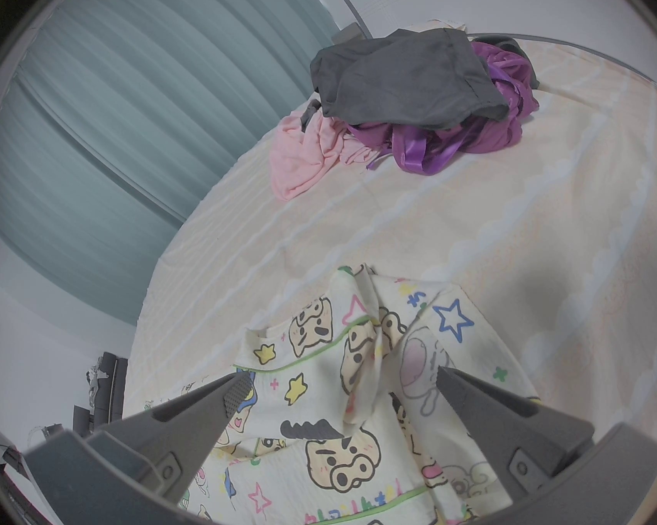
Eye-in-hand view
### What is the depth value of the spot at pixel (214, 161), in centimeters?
roughly 116.2 cm

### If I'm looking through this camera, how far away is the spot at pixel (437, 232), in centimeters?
roughly 14.3 cm

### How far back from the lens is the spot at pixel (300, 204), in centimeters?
roughly 28.6 cm

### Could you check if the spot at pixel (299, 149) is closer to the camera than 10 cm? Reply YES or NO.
NO

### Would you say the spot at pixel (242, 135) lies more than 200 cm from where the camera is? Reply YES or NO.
NO

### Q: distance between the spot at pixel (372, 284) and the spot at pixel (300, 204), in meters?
roughly 0.187 m

